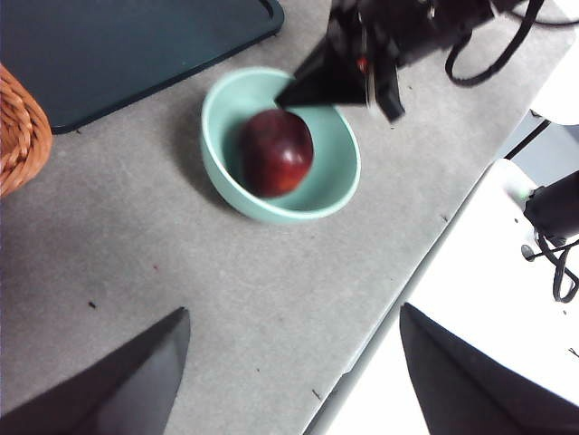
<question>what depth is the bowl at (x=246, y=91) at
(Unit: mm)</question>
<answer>around 310 mm</answer>
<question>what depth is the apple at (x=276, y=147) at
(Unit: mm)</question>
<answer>around 280 mm</answer>
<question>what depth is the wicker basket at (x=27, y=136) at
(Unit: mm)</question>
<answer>around 212 mm</answer>
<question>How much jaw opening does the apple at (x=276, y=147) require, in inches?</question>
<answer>around 2.1 in</answer>
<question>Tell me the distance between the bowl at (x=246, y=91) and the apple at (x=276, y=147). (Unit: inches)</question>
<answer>around 2.4 in</answer>
